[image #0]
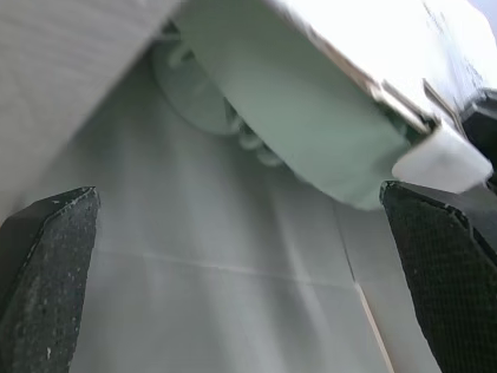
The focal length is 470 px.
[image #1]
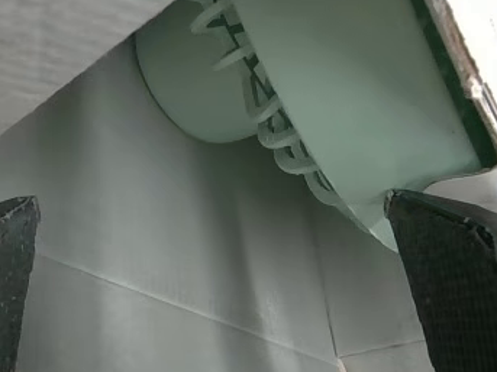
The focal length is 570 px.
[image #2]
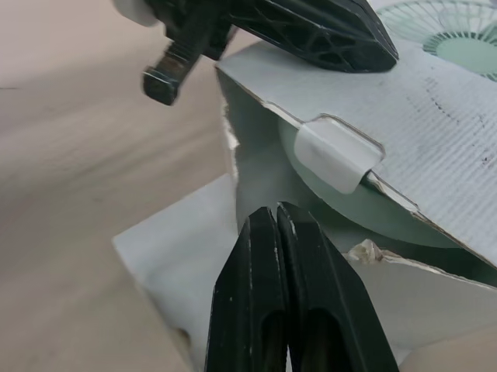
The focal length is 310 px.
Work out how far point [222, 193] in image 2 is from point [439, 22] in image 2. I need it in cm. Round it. 16 centimetres
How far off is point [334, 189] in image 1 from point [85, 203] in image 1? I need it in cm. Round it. 5 centimetres
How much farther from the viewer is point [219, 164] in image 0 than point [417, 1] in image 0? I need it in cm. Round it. 4 centimetres
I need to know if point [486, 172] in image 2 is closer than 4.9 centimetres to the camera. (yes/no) no
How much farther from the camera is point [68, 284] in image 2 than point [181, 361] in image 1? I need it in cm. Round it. 3 centimetres
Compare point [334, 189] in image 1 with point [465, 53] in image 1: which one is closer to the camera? point [465, 53] in image 1
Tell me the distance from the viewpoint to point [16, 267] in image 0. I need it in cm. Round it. 6 centimetres
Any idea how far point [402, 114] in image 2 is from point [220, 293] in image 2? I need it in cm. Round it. 11 centimetres
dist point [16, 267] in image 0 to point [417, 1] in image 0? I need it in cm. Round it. 12 centimetres
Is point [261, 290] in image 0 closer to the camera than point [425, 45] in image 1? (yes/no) no
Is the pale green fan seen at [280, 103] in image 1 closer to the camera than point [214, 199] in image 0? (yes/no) yes
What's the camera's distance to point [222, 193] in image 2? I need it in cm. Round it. 20 centimetres
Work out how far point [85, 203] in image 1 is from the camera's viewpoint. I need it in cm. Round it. 13 centimetres
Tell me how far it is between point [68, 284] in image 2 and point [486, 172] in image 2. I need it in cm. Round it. 20 centimetres
